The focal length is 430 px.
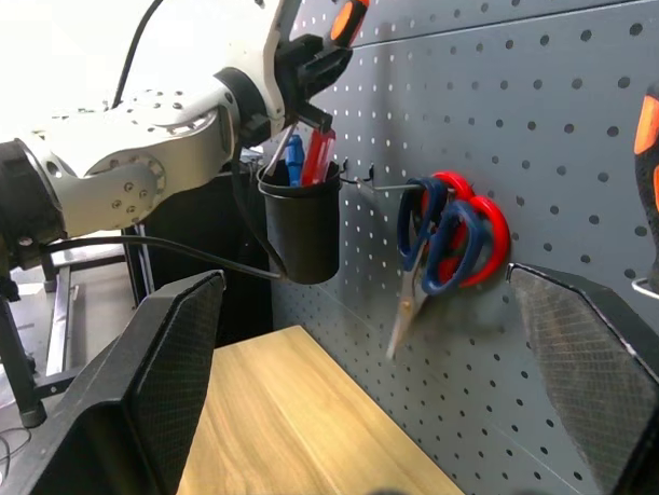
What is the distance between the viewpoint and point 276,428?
444mm

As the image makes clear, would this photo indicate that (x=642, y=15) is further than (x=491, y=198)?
No

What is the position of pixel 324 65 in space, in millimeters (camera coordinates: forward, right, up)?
(336, -4, 145)

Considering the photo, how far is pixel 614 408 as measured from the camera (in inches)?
2.72

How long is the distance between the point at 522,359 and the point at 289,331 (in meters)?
0.385

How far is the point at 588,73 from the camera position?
0.229m

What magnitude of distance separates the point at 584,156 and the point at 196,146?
0.229m

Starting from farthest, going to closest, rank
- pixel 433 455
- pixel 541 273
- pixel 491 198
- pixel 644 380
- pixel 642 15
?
pixel 433 455 > pixel 491 198 > pixel 642 15 > pixel 541 273 > pixel 644 380

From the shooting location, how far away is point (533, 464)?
0.994ft

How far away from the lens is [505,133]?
28.0 centimetres

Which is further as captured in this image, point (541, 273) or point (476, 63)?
point (476, 63)

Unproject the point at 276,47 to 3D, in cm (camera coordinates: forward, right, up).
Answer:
(29.7, -3.7, 14.1)

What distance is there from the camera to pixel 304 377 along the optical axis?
1.726ft

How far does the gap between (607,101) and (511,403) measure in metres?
0.210

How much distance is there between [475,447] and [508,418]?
0.053 m

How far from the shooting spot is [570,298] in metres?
0.082

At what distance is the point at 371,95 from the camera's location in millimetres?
401

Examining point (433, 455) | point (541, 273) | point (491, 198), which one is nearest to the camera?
point (541, 273)

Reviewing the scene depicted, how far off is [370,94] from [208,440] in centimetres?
37.9

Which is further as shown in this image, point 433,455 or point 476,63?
point 433,455

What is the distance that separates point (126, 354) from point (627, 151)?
9.78 inches

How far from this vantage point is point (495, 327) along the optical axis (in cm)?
31.1

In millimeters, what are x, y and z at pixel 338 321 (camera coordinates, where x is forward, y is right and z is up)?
(541, 11, -95)
